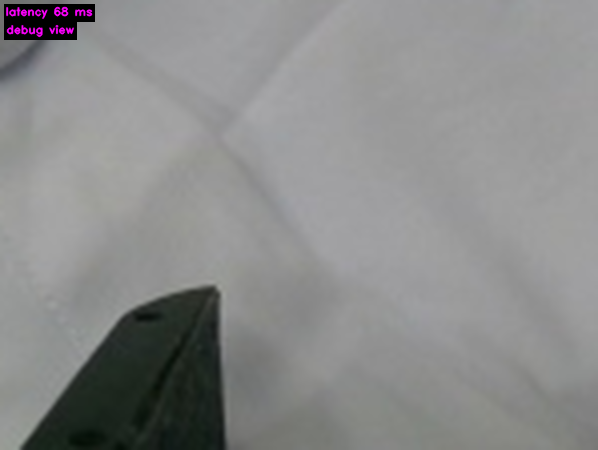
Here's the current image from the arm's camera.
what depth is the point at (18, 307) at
0.127 metres

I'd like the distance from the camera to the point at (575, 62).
0.144 metres

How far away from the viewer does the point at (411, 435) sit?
0.093 metres

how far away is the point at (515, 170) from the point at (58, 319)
0.070 metres

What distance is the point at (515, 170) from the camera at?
0.133 metres

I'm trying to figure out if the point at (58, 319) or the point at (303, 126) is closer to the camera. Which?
the point at (58, 319)

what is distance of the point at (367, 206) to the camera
0.132 metres

